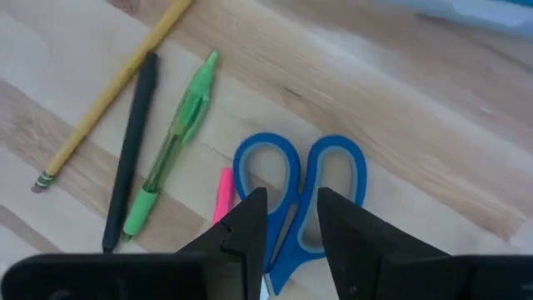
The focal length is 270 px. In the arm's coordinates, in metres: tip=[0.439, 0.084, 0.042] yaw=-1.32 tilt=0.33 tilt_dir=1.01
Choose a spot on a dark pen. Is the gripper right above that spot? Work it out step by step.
Dark pen: pixel (130, 146)
Going straight down, the gripper lands at: (304, 174)
Error right in the image ≈ -0.114 m
Error up in the image ≈ 0.014 m
Image right, in the arm's axes = (cos(yaw), sin(yaw)) = (cos(-1.32), sin(-1.32)) = (0.248, -0.969)
Image up, in the arm's axes = (-sin(yaw), cos(yaw)) = (0.969, 0.248)
Move = error right × image right + error up × image up = -0.114 × (0.248, -0.969) + 0.014 × (0.969, 0.248) = (-0.015, 0.114) m
Target = tip + move = (0.439, 0.084) + (-0.015, 0.114) = (0.424, 0.198) m
Length of the move = √((-0.015)² + 0.114²) = 0.115 m
Lined up (within 0.02 m)? 0.115 ≥ 0.02, so no
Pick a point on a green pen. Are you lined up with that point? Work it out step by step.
Green pen: pixel (173, 149)
Going straight down, the gripper lands at: (304, 174)
Error right in the image ≈ -0.084 m
Error up in the image ≈ 0.012 m
Image right, in the arm's axes = (cos(yaw), sin(yaw)) = (cos(-1.32), sin(-1.32)) = (0.248, -0.969)
Image up, in the arm's axes = (-sin(yaw), cos(yaw)) = (0.969, 0.248)
Move = error right × image right + error up × image up = -0.084 × (0.248, -0.969) + 0.012 × (0.969, 0.248) = (-0.009, 0.084) m
Target = tip + move = (0.439, 0.084) + (-0.009, 0.084) = (0.430, 0.168) m
Length of the move = √((-0.009)² + 0.084²) = 0.084 m
Lined up (within 0.02 m)? 0.084 ≥ 0.02, so no
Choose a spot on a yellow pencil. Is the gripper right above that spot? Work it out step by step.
Yellow pencil: pixel (109, 88)
Going straight down, the gripper lands at: (304, 174)
Error right in the image ≈ -0.132 m
Error up in the image ≈ 0.051 m
Image right, in the arm's axes = (cos(yaw), sin(yaw)) = (cos(-1.32), sin(-1.32)) = (0.248, -0.969)
Image up, in the arm's axes = (-sin(yaw), cos(yaw)) = (0.969, 0.248)
Move = error right × image right + error up × image up = -0.132 × (0.248, -0.969) + 0.051 × (0.969, 0.248) = (0.017, 0.141) m
Target = tip + move = (0.439, 0.084) + (0.017, 0.141) = (0.456, 0.225) m
Length of the move = √(0.017² + 0.141²) = 0.142 m
Lined up (within 0.02 m)? 0.142 ≥ 0.02, so no
